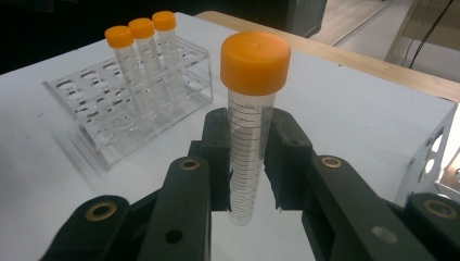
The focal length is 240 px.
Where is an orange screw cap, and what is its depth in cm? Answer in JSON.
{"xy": [141, 24], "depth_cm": 20.3}
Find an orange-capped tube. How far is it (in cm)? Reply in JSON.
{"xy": [254, 51], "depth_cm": 6.1}
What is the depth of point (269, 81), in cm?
6.2
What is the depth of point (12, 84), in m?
0.36
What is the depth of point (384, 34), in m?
2.06
